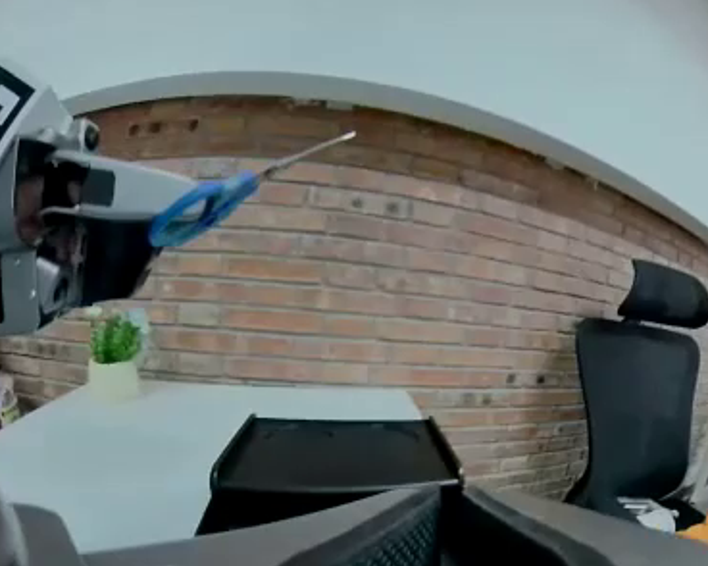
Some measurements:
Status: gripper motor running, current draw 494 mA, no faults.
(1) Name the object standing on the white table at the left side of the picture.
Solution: A potted green plant.
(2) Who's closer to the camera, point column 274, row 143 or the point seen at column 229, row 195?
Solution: The point seen at column 229, row 195
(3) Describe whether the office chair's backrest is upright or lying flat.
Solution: The chair's backrest is upright.
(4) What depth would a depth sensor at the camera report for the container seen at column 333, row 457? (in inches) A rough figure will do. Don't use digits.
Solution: Eleven inches
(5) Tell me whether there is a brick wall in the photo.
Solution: Yes, there is a brick wall in the photo.
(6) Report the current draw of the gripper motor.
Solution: The gripper motor's current draw is 494 mA.
